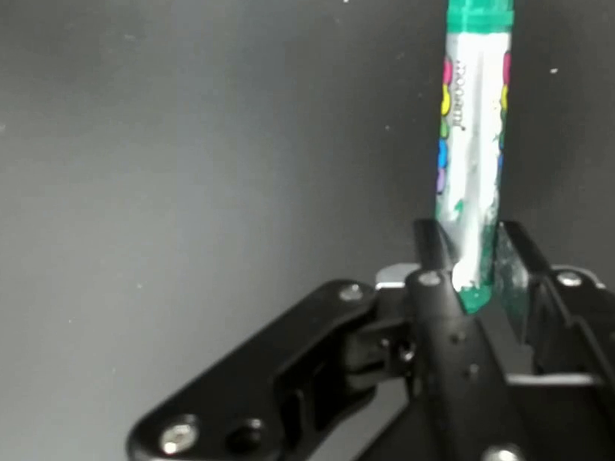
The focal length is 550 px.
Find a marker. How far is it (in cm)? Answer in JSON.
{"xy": [478, 94], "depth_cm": 15.0}
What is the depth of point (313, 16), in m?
0.168
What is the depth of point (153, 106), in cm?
17.5
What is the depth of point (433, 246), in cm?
14.7
